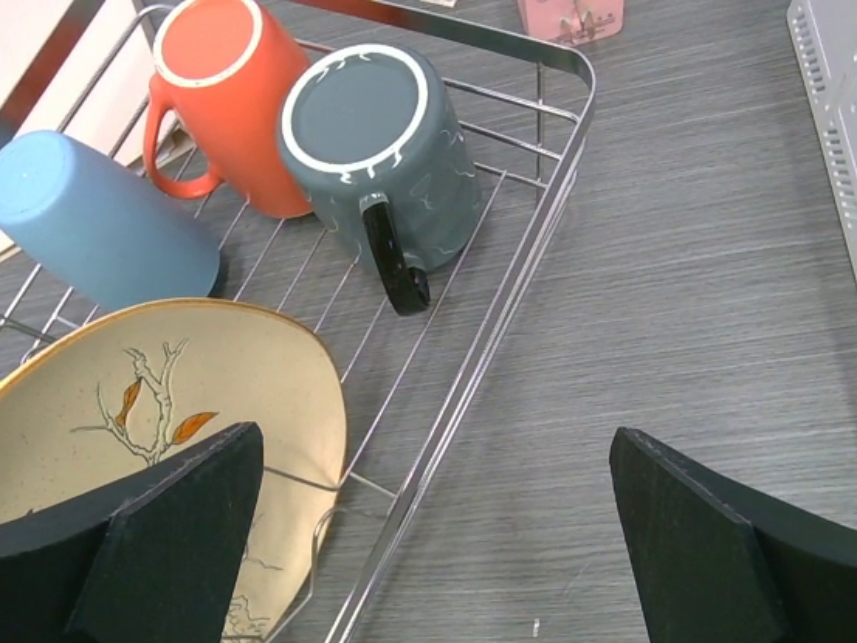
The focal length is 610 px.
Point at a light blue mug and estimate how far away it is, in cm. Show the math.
Position in the image: (82, 216)
Endpoints: (64, 280), (136, 175)
Size in the image = √((136 − 64)² + (280 − 175)²) = 127 px
Real size ≈ 6.4 cm
Distance = focal length × real size ÷ size in the image = 610 × 6.4 ÷ 127 = 30.7 cm
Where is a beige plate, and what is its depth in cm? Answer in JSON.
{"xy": [155, 375], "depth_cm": 20.9}
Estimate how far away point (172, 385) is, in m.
0.217
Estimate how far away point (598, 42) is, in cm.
39.2
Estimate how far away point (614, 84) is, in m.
0.381
